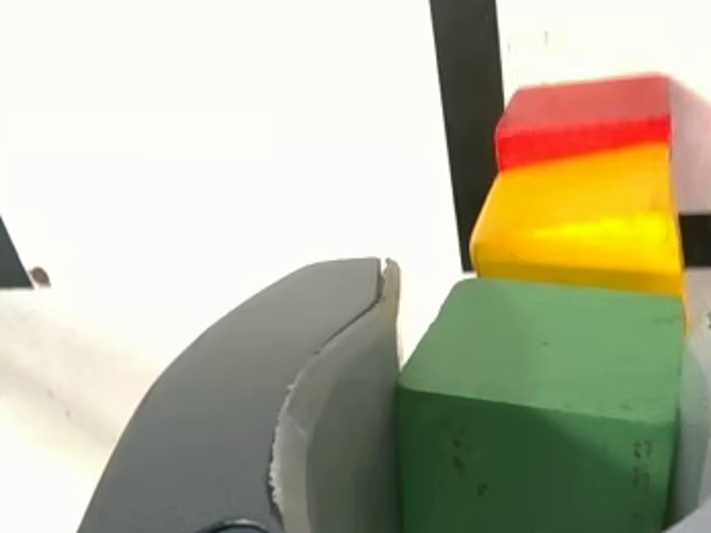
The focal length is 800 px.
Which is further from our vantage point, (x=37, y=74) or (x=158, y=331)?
(x=158, y=331)

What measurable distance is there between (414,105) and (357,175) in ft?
0.096

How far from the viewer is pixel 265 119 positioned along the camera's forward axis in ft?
0.833

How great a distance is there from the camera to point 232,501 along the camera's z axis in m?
0.076

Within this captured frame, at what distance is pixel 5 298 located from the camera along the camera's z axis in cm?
32.2

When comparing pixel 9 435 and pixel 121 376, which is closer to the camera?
pixel 121 376

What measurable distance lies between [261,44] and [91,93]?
0.063 meters

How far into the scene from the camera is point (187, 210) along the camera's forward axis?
278 mm

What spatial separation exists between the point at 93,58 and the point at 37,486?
8.42 inches

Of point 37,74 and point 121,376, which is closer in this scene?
point 37,74

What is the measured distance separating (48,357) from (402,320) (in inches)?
6.08

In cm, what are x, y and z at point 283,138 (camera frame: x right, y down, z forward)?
(-2.2, -3.9, 25.4)

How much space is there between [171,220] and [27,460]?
0.529 feet

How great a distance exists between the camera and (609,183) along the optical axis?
0.556 feet

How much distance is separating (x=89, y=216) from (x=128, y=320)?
4.3cm

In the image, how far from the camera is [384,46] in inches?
9.15

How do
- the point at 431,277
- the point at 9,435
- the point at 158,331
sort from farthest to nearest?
the point at 9,435
the point at 158,331
the point at 431,277

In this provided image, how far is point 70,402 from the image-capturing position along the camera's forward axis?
340 millimetres

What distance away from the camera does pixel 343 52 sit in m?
0.237

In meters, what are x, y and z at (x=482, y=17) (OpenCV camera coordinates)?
(0.034, -0.067, 0.221)

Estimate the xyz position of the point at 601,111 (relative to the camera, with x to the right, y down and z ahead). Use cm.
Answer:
(5.9, -3.7, 19.3)

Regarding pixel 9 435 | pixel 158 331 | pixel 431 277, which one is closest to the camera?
pixel 431 277

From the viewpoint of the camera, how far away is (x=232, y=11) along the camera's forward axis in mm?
241
